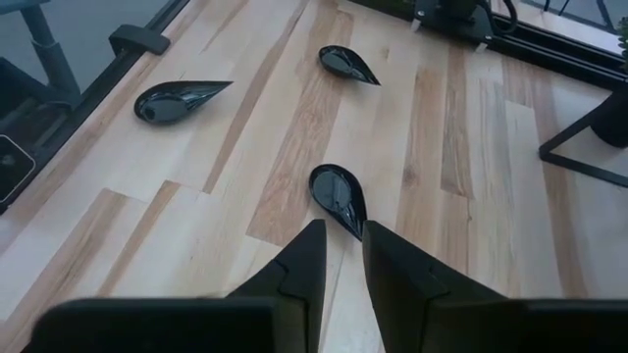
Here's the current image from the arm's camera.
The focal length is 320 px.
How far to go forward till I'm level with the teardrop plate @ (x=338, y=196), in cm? 18.3cm
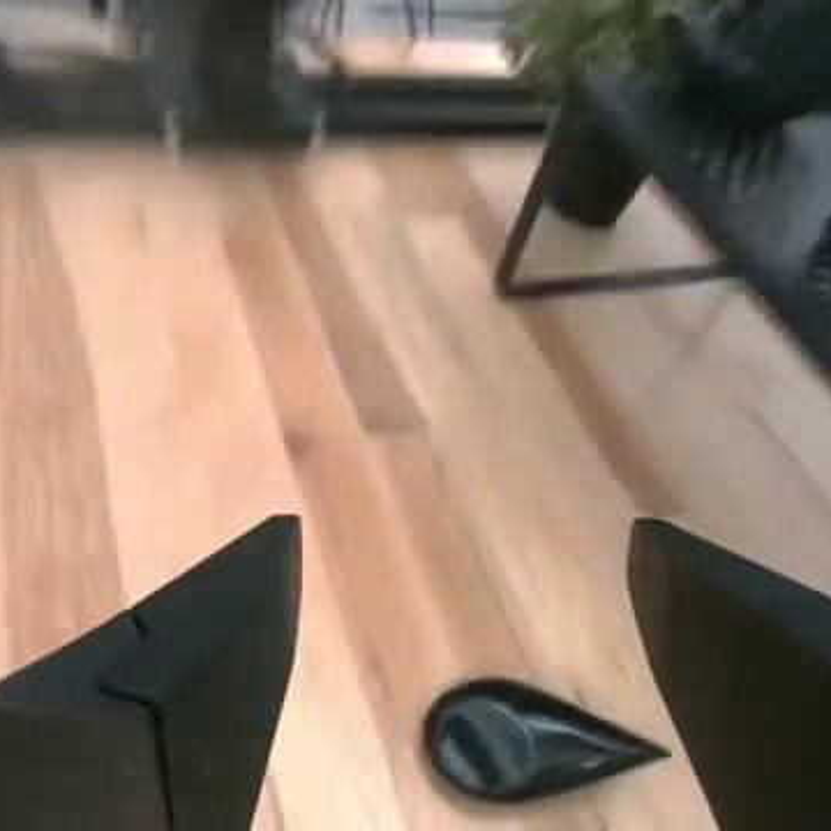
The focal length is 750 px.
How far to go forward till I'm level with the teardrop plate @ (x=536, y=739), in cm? 14.1cm
